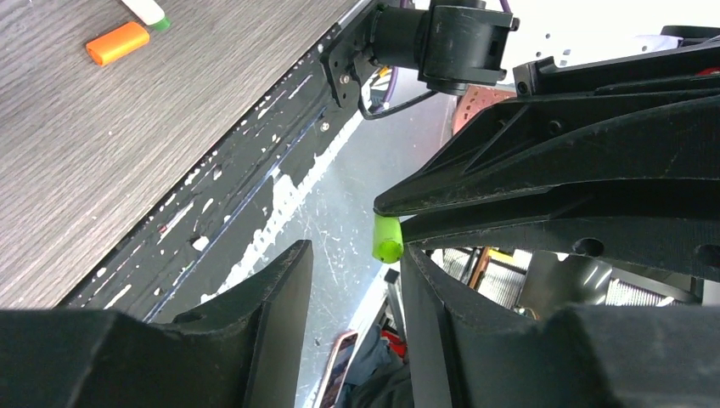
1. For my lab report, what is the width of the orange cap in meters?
0.015 m
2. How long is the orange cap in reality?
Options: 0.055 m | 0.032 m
0.032 m
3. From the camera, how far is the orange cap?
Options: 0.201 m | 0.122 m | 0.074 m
0.201 m
